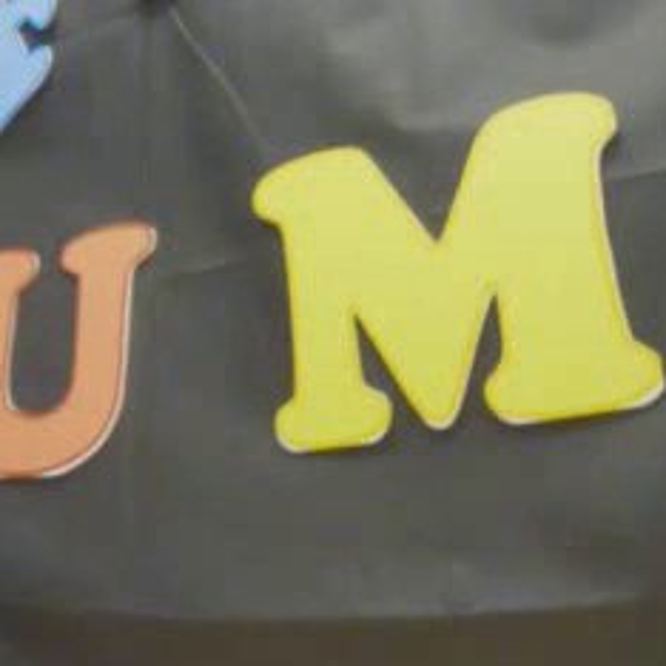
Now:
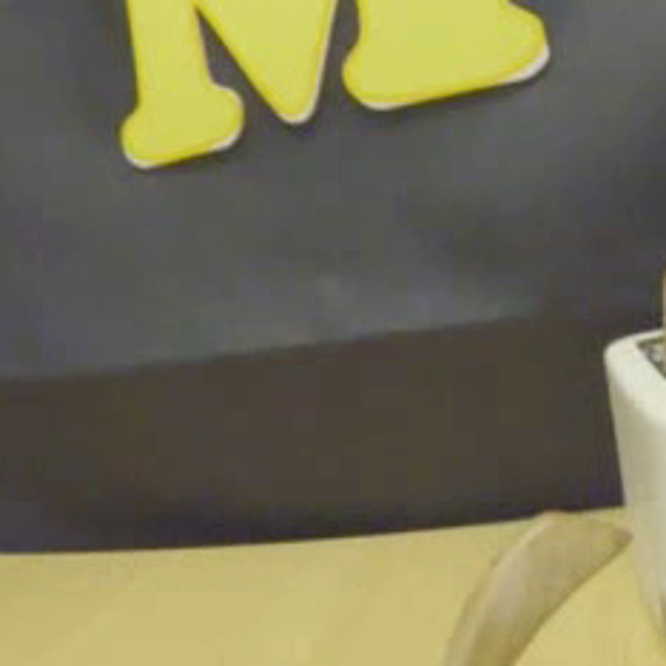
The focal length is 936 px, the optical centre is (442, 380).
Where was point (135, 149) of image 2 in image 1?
[287, 434]
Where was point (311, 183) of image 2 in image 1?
[448, 480]
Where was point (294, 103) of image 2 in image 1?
[438, 412]
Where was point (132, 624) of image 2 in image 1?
out of view
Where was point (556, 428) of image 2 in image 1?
out of view
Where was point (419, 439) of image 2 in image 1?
out of view
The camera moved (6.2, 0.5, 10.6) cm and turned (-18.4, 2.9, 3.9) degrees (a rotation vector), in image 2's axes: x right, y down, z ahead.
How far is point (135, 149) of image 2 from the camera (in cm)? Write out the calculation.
Same point in image 1: (287, 434)
Lens distortion: too large to triangulate
Estimated depth: about 72.8 cm
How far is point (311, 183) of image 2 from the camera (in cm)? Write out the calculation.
Same point in image 1: (448, 480)
Lens distortion: too large to triangulate
Estimated depth: about 68.2 cm
